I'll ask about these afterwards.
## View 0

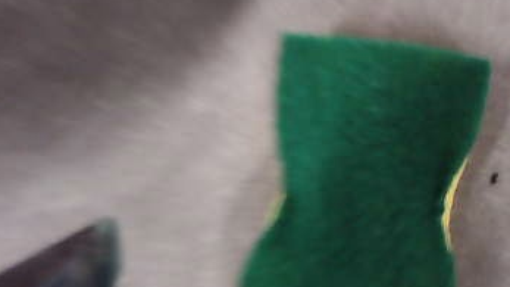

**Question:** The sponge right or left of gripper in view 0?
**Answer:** Right

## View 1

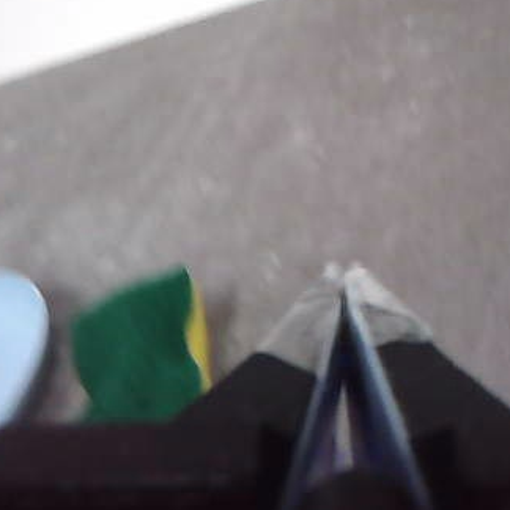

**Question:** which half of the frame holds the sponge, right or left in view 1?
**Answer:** Left

